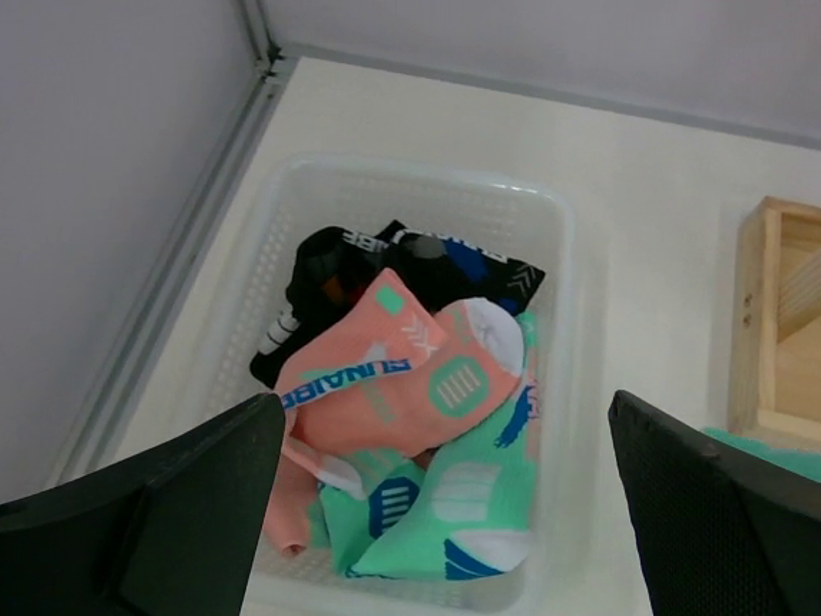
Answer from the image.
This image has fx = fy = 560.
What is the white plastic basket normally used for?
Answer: It is normally used for holding and storing loose items.
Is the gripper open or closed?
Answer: The gripper is open, with a wide gap between its two black fingers.
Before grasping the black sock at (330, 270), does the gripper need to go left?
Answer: Yes
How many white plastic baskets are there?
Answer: There is one white plastic basket.
